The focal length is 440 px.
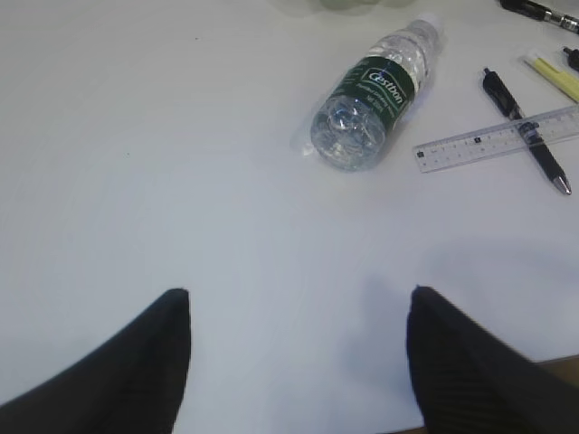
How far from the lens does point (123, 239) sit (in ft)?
1.23

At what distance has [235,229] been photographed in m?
0.37

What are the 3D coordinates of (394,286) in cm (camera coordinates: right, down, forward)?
(7.9, 6.3, 33.7)

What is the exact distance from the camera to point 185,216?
1.248 feet

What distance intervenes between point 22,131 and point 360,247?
0.35 metres

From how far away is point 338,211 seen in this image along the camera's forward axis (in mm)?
372

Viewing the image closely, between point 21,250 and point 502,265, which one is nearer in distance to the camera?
point 502,265

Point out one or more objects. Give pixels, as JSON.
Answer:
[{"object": "clear ruler", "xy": [493, 139]}, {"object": "water bottle", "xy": [371, 100]}]

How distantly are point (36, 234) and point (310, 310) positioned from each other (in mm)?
242

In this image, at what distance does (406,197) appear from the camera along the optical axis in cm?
37.4

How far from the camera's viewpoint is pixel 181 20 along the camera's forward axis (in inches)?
20.18

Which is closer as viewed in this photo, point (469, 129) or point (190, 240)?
point (190, 240)

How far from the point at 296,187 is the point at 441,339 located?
0.968 ft

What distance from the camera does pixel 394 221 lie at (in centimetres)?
36.4

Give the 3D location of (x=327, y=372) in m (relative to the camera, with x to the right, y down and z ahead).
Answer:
(0.025, 0.117, 0.309)

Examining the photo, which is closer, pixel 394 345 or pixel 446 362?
pixel 446 362

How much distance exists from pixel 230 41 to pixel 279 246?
255 mm

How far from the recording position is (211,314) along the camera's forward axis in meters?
0.34
